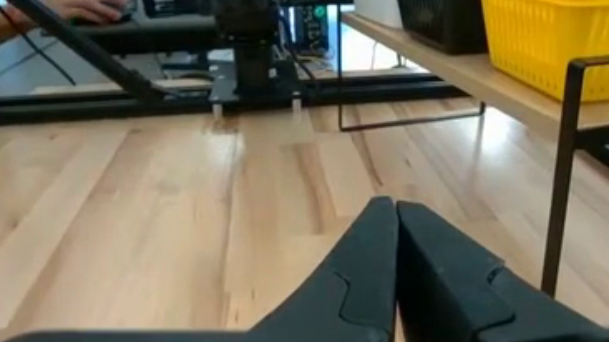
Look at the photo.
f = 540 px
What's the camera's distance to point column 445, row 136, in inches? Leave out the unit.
24.9
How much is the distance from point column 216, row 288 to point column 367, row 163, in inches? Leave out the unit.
9.3
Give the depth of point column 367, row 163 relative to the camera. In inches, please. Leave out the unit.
22.7
